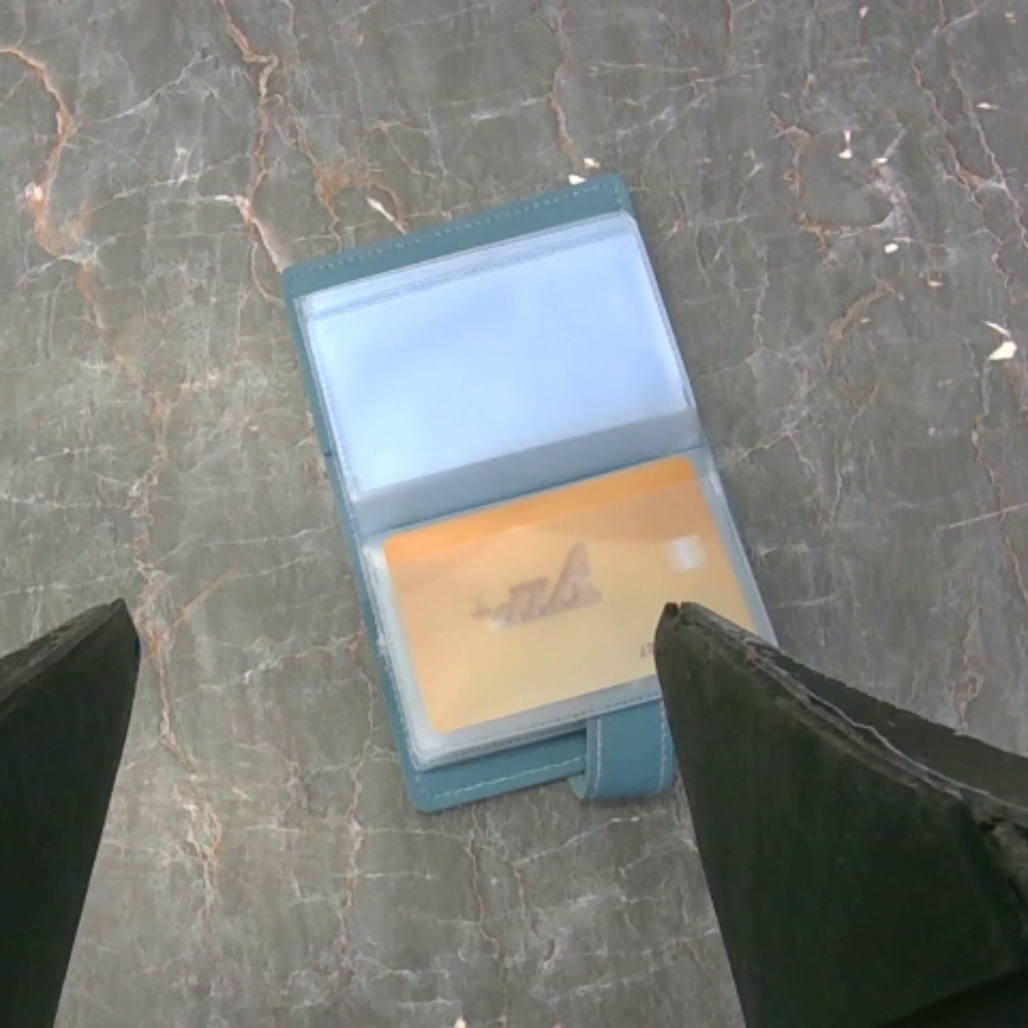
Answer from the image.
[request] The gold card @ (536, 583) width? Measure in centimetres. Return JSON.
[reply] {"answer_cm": 5.3}
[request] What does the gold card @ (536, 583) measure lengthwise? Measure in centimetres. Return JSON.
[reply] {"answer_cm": 8.6}
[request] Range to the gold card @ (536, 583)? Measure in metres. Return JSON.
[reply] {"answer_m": 0.242}
